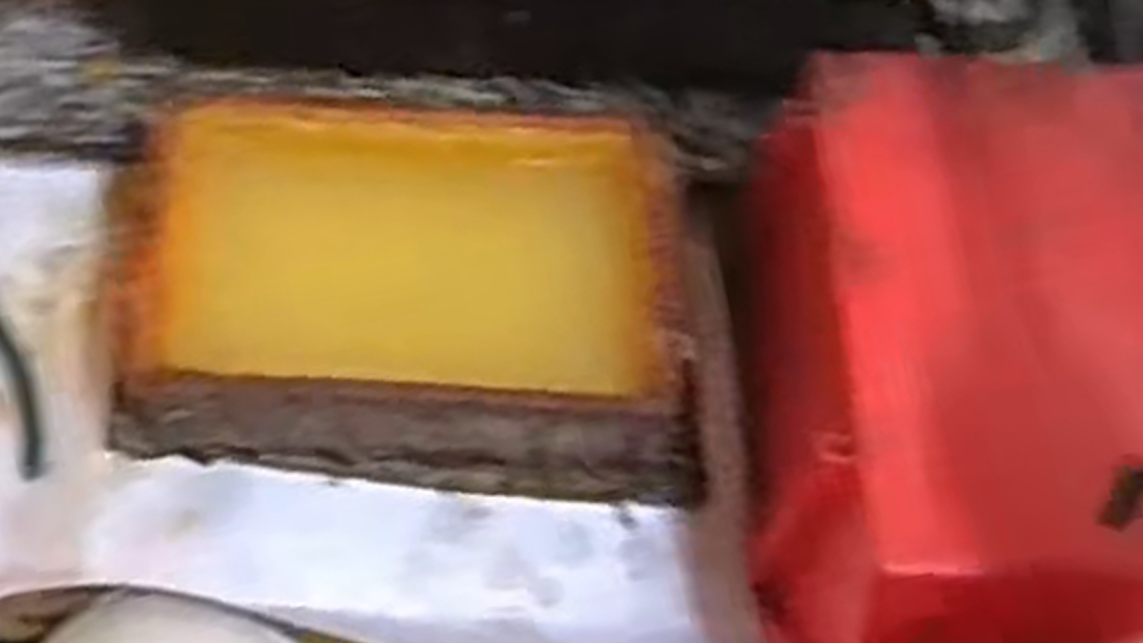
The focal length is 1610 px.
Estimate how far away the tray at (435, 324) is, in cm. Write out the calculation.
Edge pixels: (106, 275), (693, 313)
Physical span ≈ 22.8 cm
Span in pixels = √((693 - 106)² + (313 - 275)²) = 588 px
Depth = focal length · physical span / span in pixels = 1610 · 22.8 / 588 = 62.4 cm
